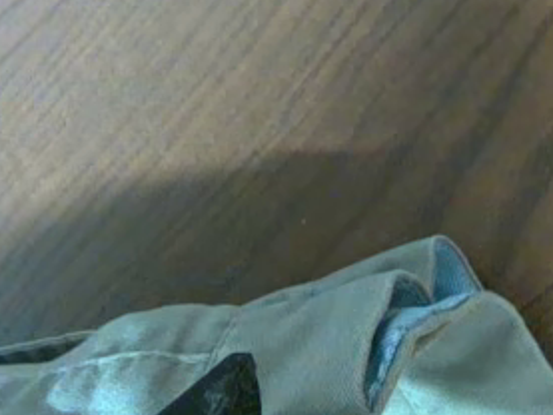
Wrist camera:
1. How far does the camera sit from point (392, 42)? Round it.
Around 19cm.
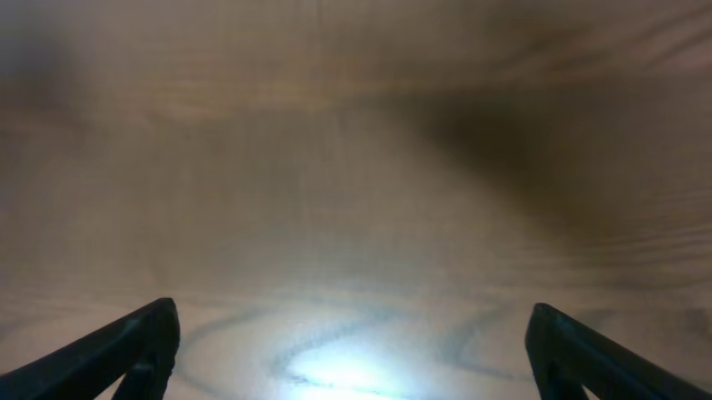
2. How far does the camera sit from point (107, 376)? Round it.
Around 7cm.
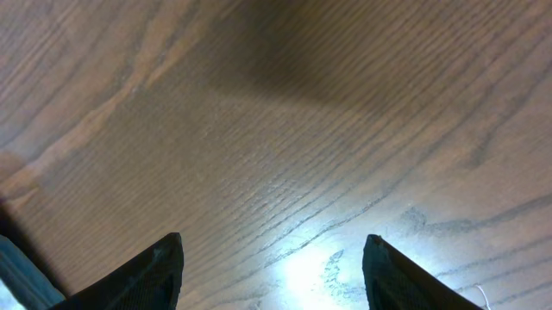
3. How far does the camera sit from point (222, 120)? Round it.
Around 20cm.
